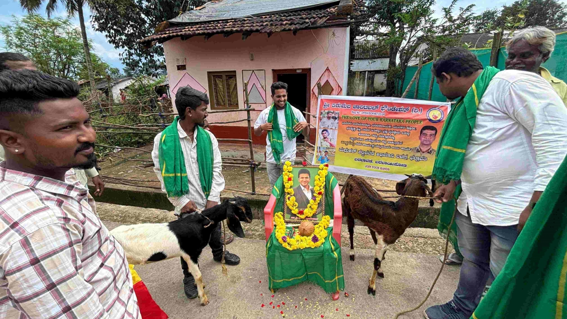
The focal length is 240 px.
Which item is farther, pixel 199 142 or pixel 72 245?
pixel 199 142

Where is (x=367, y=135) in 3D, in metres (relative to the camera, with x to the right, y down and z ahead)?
(1.14, -0.32, 3.29)

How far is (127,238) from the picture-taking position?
7.16 feet

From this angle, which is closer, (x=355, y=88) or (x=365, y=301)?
(x=365, y=301)

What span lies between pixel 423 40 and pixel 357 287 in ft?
32.9

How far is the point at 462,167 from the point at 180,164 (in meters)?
2.37

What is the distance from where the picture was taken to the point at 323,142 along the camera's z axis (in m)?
3.48

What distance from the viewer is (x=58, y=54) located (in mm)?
15766

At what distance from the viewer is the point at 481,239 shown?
1858 millimetres

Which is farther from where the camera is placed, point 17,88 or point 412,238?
point 412,238

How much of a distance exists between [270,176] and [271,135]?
2.27ft

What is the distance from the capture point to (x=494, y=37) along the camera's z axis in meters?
3.37

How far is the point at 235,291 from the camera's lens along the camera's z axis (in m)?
2.60

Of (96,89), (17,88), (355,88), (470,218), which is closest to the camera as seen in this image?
(17,88)

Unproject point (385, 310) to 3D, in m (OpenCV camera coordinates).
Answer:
(0.97, 1.44, 2.30)

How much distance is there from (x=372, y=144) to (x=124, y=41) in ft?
46.2

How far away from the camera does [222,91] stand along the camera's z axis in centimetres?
716

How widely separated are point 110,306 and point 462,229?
2.39 m

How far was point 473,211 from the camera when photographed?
1.79 meters

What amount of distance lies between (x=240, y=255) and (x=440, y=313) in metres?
2.23

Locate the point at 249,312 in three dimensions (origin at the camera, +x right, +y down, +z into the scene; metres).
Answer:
(-0.33, 1.48, 2.35)

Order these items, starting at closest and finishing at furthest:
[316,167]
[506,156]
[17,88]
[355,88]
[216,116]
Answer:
1. [17,88]
2. [506,156]
3. [316,167]
4. [216,116]
5. [355,88]

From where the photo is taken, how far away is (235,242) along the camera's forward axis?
11.5 ft
